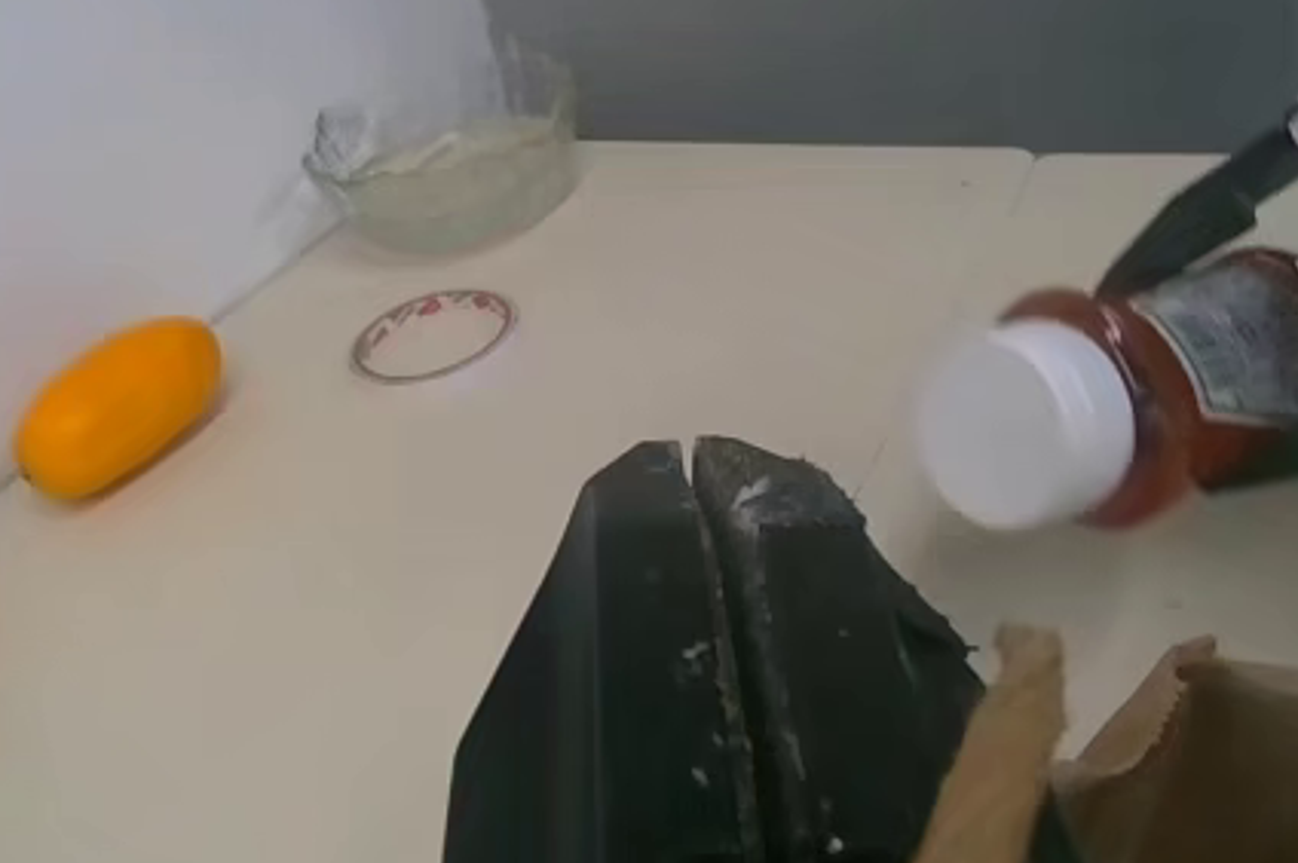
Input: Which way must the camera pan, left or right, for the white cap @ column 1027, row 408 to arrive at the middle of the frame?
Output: right
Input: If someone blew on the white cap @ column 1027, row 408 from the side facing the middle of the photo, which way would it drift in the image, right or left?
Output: right
